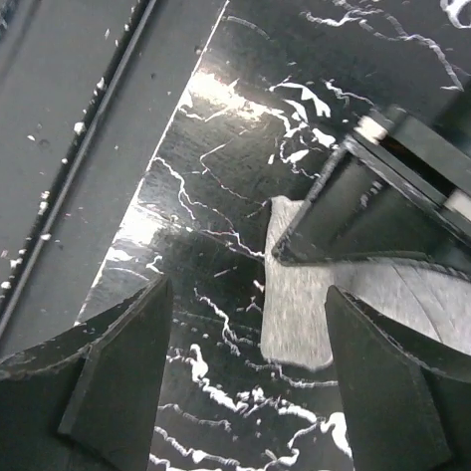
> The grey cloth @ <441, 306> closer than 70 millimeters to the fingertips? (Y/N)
N
